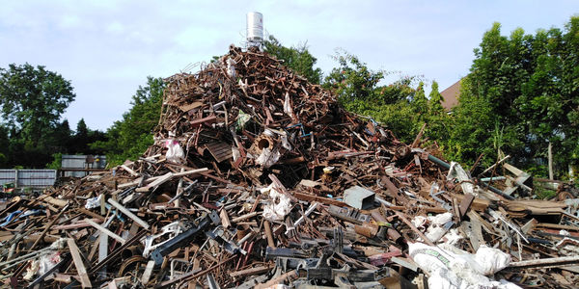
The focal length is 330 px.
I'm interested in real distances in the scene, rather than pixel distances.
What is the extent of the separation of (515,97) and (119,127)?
1240 inches

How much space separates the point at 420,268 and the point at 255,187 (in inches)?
167

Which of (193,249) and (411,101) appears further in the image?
(411,101)

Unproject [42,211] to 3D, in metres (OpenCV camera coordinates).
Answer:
(-5.56, 1.51, 7.50)

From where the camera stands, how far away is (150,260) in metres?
5.79

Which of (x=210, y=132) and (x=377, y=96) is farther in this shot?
(x=377, y=96)

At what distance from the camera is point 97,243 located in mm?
6086

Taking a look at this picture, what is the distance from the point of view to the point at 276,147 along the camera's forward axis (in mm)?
8539

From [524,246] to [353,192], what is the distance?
3.22 metres

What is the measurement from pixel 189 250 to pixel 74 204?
316 cm

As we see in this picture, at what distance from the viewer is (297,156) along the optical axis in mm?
9148

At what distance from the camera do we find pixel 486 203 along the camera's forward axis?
21.2 feet

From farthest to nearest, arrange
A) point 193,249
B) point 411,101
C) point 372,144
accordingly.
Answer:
point 411,101 → point 372,144 → point 193,249

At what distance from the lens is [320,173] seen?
30.7ft

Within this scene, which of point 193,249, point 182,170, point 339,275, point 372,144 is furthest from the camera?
point 372,144

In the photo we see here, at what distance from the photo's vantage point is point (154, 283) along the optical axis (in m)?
5.44

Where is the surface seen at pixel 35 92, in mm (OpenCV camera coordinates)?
(-28657, -5818, 37500)

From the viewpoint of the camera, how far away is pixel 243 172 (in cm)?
853

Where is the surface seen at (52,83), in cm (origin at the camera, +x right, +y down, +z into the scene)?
(-2721, -704, 3822)

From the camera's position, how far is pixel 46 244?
253 inches

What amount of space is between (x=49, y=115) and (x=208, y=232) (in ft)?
132

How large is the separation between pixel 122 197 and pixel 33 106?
39.2 metres

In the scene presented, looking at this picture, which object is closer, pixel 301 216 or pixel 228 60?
pixel 301 216
